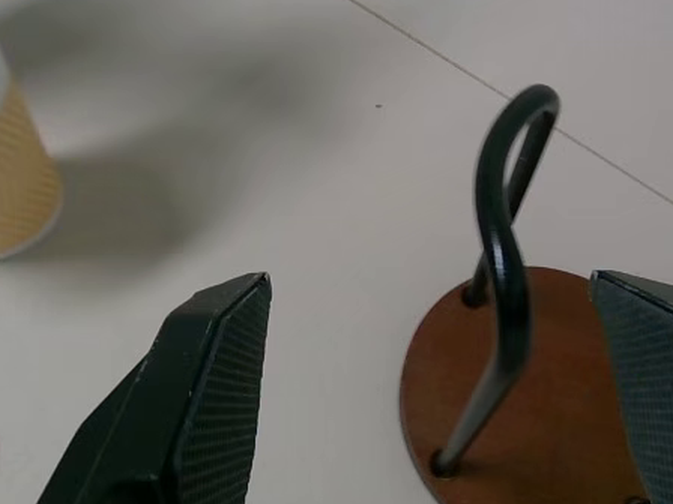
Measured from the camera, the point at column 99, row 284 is 0.242 m away.
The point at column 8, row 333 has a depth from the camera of 0.232 m.
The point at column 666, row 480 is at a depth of 0.078 m.
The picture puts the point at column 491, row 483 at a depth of 0.197 m.
